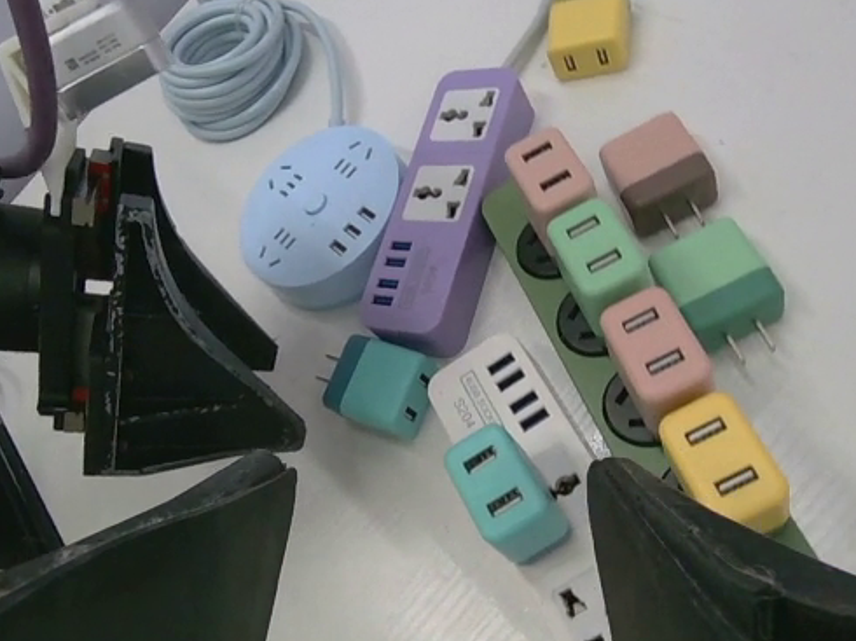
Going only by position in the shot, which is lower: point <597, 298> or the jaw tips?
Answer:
the jaw tips
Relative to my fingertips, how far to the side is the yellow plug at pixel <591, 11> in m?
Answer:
0.077 meters to the right
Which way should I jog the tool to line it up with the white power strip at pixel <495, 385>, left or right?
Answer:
right
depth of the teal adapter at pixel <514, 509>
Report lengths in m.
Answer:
0.230 meters
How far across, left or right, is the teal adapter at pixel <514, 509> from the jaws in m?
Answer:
0.024 meters to the right
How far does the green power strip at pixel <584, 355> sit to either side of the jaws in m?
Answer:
0.059 meters to the right
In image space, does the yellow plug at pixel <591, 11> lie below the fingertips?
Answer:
no
